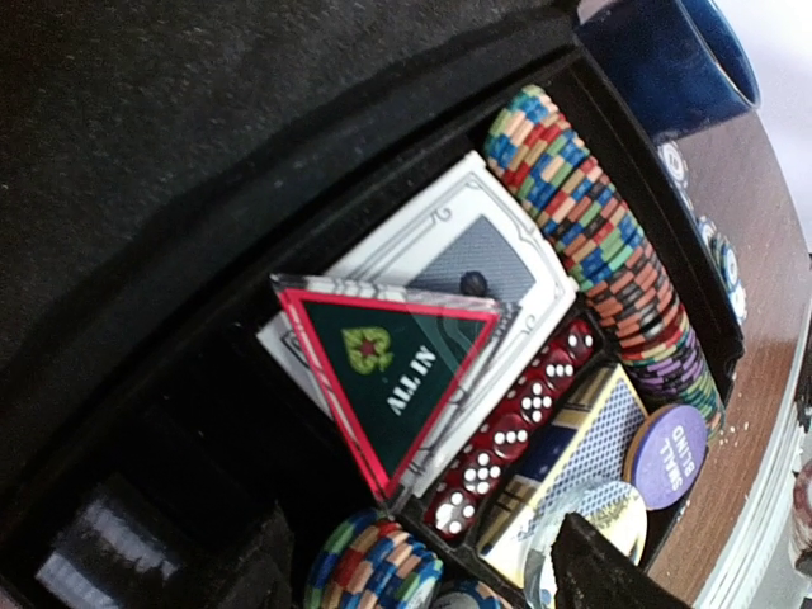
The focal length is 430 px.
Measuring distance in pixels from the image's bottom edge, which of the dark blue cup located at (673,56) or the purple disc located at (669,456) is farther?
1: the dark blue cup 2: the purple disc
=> 1
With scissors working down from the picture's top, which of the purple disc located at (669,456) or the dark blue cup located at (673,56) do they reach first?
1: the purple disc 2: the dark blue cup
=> 2
